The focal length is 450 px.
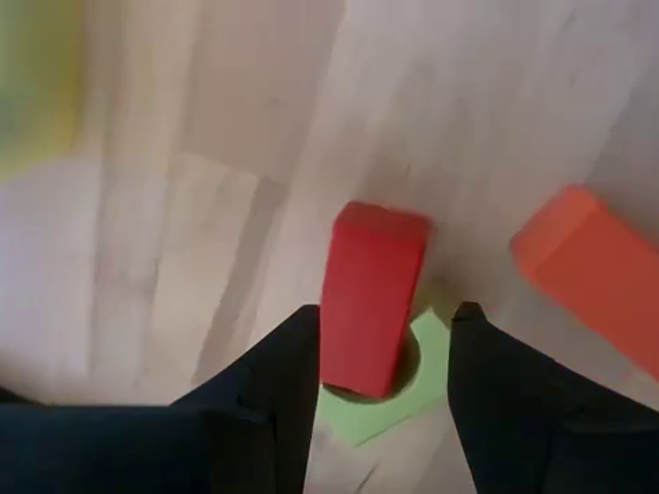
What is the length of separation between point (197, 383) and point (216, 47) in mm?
146

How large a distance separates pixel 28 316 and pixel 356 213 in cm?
17.9

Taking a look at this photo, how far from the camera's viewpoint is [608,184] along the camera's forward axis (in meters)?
0.144

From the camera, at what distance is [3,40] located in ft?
0.455

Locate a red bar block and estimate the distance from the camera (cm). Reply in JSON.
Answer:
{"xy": [370, 294], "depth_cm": 14.1}

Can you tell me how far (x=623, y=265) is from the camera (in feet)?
0.402

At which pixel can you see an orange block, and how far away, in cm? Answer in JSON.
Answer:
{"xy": [632, 288], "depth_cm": 12.4}

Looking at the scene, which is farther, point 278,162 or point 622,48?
point 278,162

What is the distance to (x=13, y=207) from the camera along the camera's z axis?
0.653ft

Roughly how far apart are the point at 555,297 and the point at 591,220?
24 millimetres

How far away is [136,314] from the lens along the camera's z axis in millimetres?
202

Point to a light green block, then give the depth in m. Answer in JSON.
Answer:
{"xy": [385, 405], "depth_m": 0.153}

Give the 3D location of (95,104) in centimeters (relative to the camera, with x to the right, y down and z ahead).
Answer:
(-9.2, -5.6, 17.4)

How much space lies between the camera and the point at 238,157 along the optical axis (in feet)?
0.551

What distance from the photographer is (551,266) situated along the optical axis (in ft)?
0.418

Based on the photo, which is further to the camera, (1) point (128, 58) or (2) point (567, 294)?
(1) point (128, 58)

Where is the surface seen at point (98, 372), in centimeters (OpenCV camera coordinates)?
(-11.6, 6.3, 22.0)

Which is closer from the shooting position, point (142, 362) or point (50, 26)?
point (50, 26)

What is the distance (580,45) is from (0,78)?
0.594 ft

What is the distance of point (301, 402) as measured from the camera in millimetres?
77
